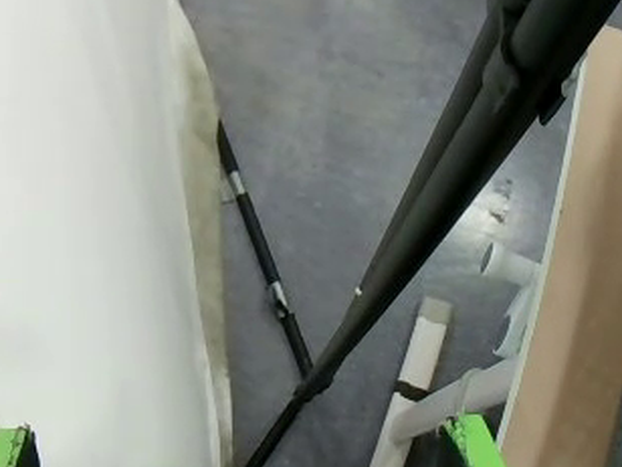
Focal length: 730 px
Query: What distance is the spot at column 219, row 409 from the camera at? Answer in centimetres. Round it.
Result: 124 centimetres
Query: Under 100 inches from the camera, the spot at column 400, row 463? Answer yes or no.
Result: yes
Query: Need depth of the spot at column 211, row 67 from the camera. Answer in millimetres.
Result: 1498 millimetres
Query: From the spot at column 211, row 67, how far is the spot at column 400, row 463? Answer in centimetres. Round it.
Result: 88 centimetres
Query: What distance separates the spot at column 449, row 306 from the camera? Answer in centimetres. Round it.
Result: 140 centimetres
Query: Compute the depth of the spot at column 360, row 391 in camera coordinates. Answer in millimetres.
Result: 1334 millimetres
